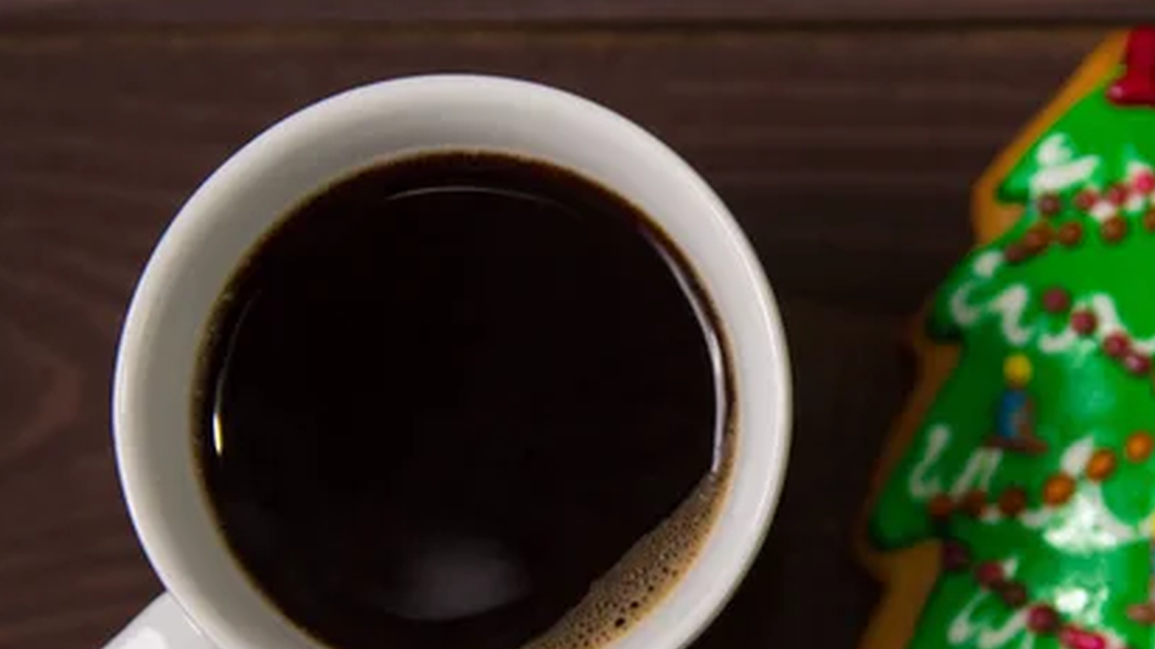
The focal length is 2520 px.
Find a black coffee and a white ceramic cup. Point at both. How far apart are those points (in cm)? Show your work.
Black coffee: at (462, 420), depth ≈ 33.1 cm
White ceramic cup: at (172, 504), depth ≈ 30.8 cm
Gap in the image plane ≈ 3.4 cm
Depth gap = 33.1 - 30.8 = 2.3 cm
Straight-line distance = sqrt(gap in the image plane^2 + depth gap^2) = sqrt(3.4^2 + 2.3^2) = 4.1 cm
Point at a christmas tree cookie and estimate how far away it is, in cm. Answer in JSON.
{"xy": [1139, 568], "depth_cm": 35.5}
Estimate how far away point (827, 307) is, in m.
0.371
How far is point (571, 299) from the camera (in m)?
0.333
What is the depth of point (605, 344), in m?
0.333
